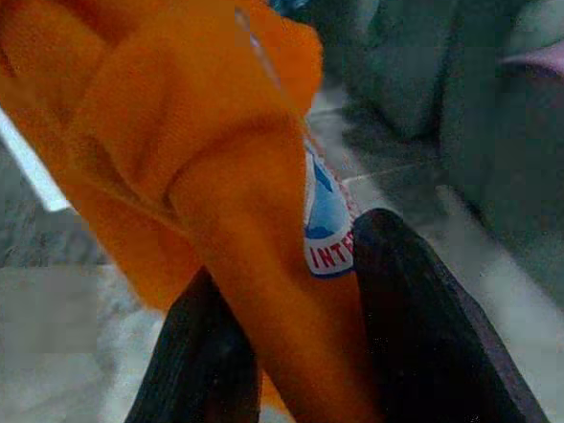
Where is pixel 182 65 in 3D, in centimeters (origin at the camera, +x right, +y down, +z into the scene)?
(-1.7, -2.5, 6.8)

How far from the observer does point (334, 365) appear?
68mm

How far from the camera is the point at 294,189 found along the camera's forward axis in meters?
0.076

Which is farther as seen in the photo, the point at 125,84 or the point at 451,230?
the point at 451,230

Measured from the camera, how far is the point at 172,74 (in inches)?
2.65

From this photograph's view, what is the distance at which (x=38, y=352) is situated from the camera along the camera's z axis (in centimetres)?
79.0

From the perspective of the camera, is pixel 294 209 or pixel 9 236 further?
pixel 9 236

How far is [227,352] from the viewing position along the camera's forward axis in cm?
6.3

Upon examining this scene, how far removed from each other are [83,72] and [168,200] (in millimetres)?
28

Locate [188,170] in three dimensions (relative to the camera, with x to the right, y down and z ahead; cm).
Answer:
(-1.6, -0.7, 6.7)

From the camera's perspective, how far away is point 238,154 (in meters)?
0.069

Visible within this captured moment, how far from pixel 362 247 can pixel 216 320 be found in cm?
3.2

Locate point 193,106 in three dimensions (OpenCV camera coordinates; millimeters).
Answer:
(-15, -18, 66)

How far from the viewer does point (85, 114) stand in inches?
2.75

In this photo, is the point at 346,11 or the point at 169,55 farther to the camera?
the point at 346,11

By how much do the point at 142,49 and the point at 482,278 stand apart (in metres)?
0.868

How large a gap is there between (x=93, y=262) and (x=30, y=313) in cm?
16.1

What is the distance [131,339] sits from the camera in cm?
77.8

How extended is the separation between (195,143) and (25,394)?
2.955 feet

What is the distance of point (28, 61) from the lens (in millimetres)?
75
